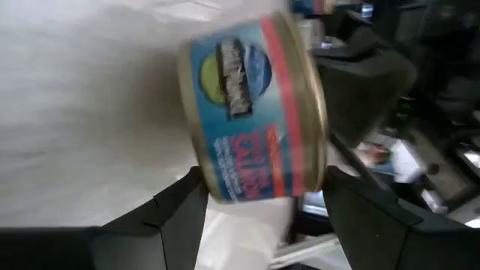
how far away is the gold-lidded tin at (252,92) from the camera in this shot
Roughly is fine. Approximately 8 cm
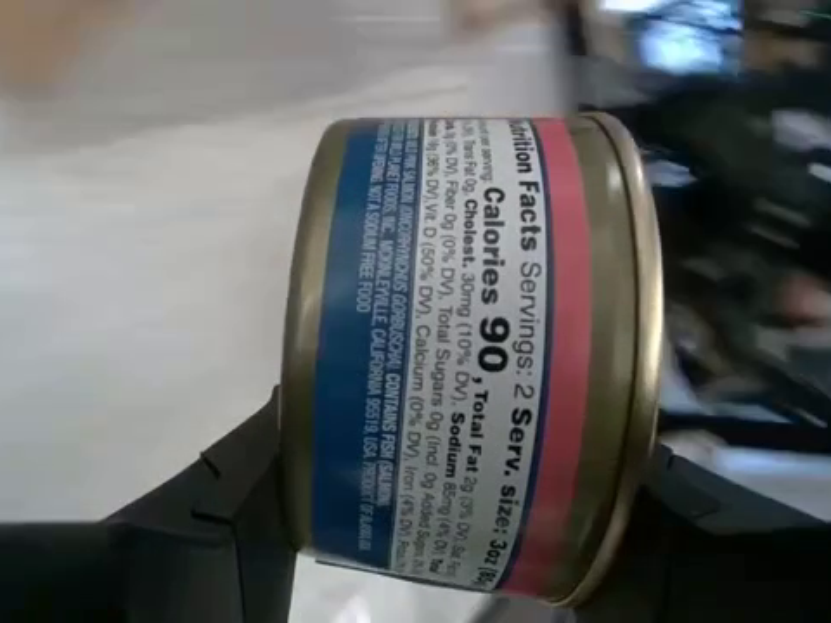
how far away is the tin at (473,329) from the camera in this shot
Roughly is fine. Approximately 7 cm
